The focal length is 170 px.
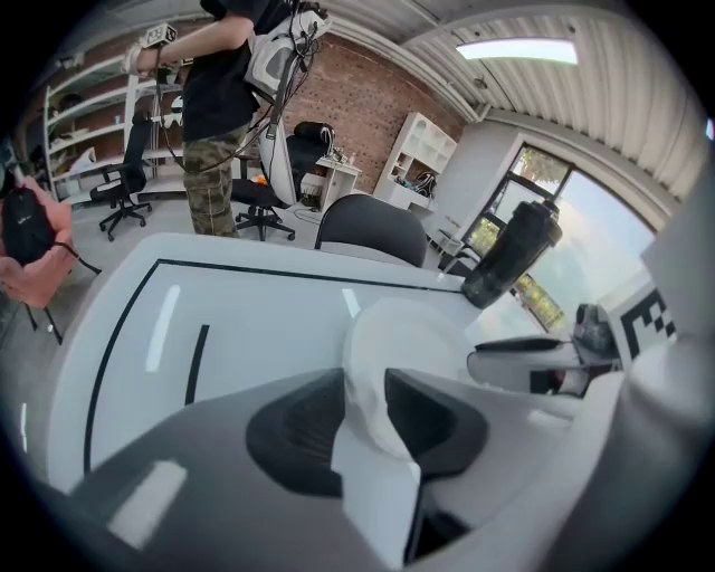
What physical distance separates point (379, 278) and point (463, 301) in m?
0.164

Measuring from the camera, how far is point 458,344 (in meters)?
0.143

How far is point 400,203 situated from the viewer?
2469 millimetres

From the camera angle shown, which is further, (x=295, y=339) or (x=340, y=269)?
(x=340, y=269)

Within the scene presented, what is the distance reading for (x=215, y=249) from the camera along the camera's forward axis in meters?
0.141

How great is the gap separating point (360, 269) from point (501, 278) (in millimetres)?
226

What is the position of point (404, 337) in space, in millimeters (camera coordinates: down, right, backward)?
(43, 35, -132)

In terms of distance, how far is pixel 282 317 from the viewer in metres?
0.126

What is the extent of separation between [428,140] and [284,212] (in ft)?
8.206

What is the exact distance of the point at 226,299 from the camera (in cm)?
11.5

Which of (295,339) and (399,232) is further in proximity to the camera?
(399,232)

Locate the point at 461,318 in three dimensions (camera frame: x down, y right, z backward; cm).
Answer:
(5.0, 14.5, -22.4)

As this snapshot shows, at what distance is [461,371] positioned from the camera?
0.136 m

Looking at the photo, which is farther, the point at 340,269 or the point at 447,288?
the point at 447,288

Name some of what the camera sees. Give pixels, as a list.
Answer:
- ceiling light panel (515, 48)
- window (603, 237)

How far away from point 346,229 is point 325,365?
516mm

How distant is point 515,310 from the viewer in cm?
36.1

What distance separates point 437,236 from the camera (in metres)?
2.963
